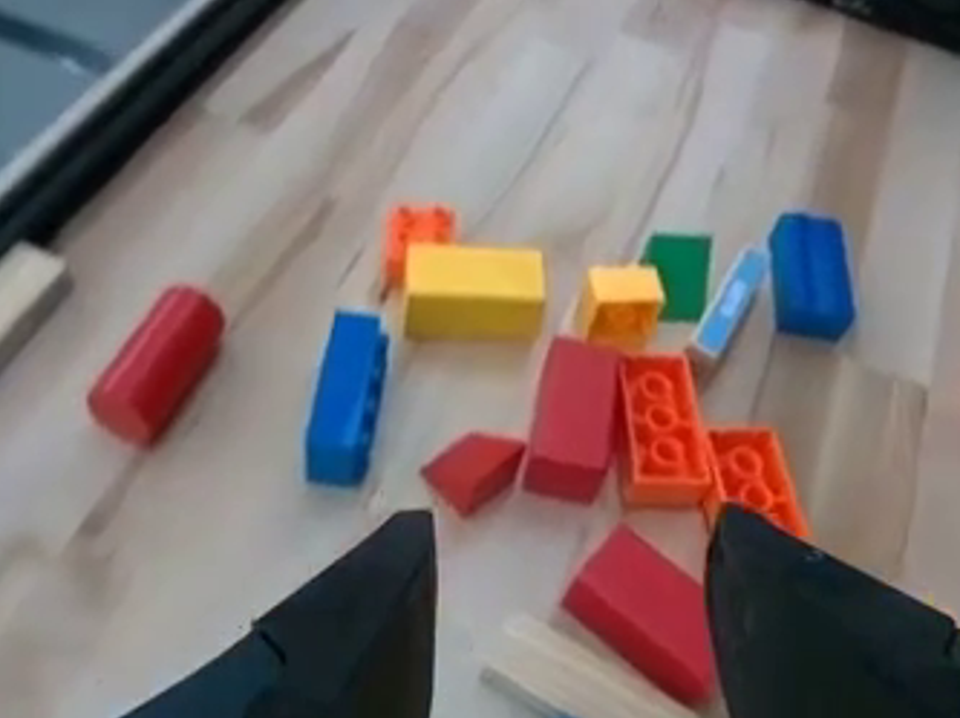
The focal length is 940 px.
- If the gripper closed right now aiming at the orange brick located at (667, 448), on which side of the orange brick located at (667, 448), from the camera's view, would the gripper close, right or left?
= left
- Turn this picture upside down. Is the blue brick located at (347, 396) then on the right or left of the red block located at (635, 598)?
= right
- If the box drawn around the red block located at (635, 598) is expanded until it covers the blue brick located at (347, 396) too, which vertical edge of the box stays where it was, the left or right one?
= right
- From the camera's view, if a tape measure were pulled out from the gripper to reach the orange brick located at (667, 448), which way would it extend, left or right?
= right
